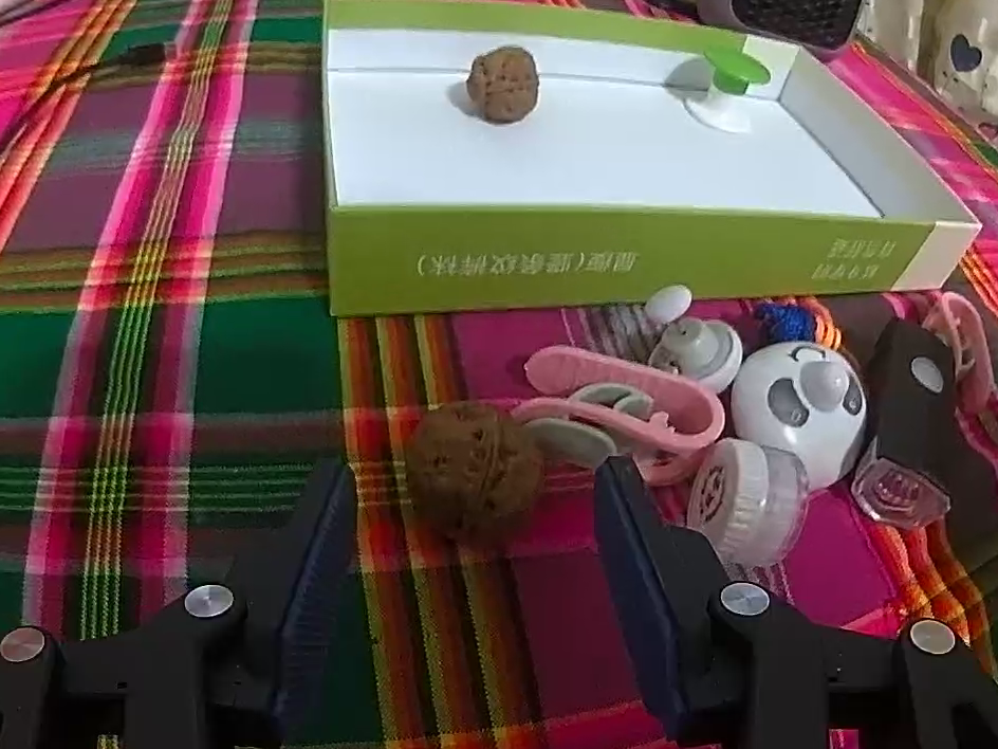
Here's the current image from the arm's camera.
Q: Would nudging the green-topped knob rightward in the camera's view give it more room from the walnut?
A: yes
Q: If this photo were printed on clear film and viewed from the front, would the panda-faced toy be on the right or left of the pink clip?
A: right
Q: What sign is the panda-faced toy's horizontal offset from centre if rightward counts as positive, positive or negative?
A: positive
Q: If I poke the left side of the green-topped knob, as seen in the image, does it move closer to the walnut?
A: no
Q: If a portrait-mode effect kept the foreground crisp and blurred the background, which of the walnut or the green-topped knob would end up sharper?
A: the walnut
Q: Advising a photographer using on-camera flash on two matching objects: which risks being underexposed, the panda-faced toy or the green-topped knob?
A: the green-topped knob
